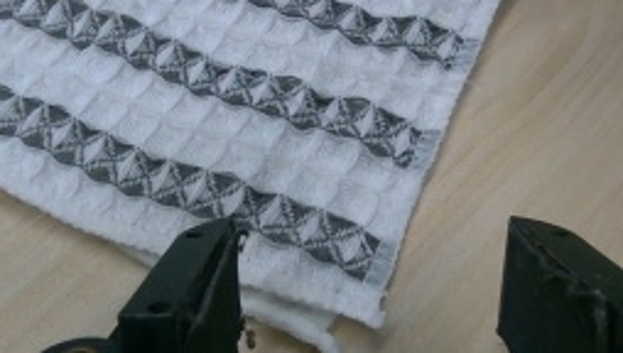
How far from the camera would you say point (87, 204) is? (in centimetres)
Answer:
roughly 13.6 centimetres
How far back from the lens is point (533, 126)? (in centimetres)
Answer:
roughly 14.6 centimetres
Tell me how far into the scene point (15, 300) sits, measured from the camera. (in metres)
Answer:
roughly 0.125 metres
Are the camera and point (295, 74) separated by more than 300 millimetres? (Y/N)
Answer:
N
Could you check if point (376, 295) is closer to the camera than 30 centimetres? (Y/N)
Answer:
Y
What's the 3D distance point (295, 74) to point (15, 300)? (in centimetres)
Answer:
roughly 9.1 centimetres
